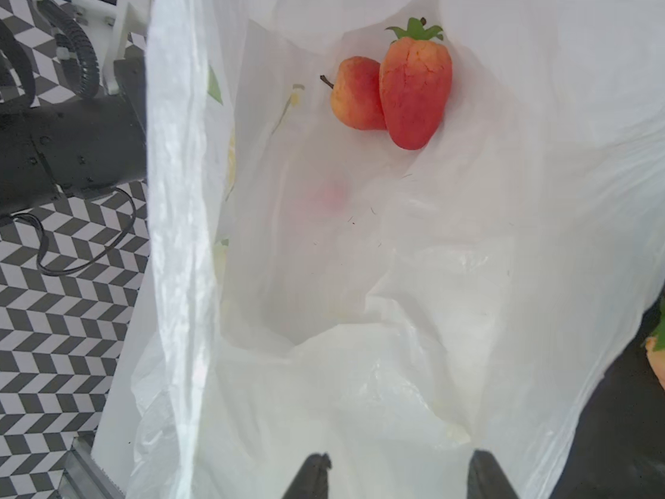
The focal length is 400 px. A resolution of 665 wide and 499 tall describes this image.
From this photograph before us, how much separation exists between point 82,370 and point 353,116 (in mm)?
548

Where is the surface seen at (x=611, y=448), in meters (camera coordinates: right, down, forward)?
(0.138, 0.092, 0.191)

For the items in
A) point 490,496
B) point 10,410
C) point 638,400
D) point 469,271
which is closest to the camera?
point 490,496

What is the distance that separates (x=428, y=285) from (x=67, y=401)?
1.918 feet

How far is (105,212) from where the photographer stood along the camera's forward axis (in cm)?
63.8

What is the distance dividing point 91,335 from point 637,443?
663mm

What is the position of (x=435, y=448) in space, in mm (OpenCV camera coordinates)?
(64, 114, 247)

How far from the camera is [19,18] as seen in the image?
1.738ft

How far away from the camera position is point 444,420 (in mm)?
247

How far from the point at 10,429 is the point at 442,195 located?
632 millimetres

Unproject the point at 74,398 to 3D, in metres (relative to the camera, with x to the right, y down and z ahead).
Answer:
(-0.368, 0.199, 0.618)

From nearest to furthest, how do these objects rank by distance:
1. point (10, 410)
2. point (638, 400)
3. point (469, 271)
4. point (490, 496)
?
point (490, 496)
point (638, 400)
point (469, 271)
point (10, 410)

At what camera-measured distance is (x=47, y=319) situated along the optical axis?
58.2 cm

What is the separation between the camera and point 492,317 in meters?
0.244

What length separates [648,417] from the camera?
185 mm

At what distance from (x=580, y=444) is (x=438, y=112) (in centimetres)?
21.6

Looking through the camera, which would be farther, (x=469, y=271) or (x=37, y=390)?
(x=37, y=390)

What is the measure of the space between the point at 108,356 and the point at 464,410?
1.927 feet

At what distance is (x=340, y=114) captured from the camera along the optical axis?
332 millimetres

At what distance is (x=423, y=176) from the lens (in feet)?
0.983

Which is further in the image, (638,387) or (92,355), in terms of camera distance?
(92,355)

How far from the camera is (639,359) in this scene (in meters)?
0.190
